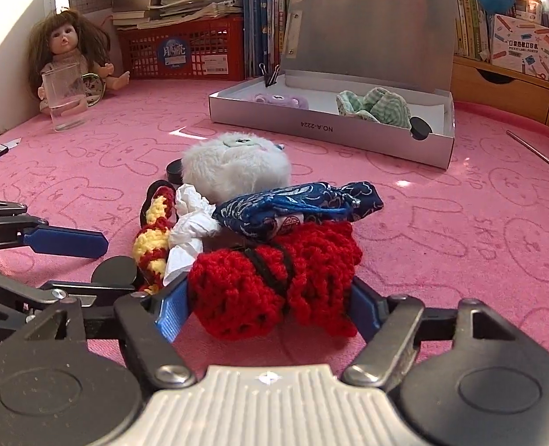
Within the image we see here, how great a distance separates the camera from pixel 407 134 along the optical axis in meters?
0.299

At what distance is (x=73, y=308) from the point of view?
3.12 inches

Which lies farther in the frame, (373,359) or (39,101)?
(39,101)

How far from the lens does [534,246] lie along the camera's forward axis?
0.200 meters

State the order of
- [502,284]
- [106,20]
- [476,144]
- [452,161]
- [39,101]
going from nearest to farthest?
[502,284] < [452,161] < [476,144] < [39,101] < [106,20]

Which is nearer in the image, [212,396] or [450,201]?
[212,396]

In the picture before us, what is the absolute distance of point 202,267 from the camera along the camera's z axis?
12.6 centimetres

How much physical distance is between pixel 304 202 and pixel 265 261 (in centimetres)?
5.3

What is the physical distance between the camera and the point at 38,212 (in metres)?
0.253

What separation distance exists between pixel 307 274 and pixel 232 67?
612 mm

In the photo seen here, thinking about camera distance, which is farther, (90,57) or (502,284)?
(90,57)

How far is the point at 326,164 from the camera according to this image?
30.7cm

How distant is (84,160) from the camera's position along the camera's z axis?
1.115ft

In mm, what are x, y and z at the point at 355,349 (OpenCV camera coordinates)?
(40, 64, 152)

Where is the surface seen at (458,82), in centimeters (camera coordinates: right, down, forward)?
(32.2, -23.7, 46.8)

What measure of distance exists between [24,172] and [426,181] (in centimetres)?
46.0

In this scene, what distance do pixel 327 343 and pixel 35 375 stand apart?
13.5 centimetres

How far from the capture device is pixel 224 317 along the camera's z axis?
0.399ft

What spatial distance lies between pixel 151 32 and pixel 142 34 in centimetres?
3.4

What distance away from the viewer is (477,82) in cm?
45.0

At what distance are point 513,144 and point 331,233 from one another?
40.4cm

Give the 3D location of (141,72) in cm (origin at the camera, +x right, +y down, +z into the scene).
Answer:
(-34.5, -38.5, 73.7)

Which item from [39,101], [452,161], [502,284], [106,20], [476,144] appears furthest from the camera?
[106,20]
